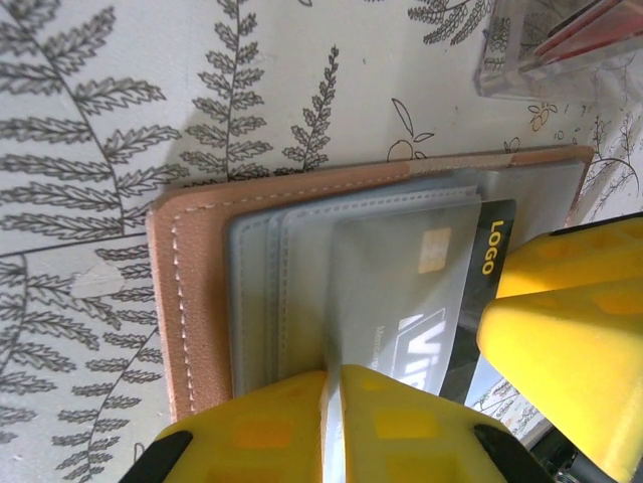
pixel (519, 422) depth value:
10.5 inches
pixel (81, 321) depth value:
2.5 inches
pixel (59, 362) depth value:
2.5 inches
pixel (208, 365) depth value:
3.1 inches
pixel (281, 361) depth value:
3.3 inches
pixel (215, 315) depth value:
2.9 inches
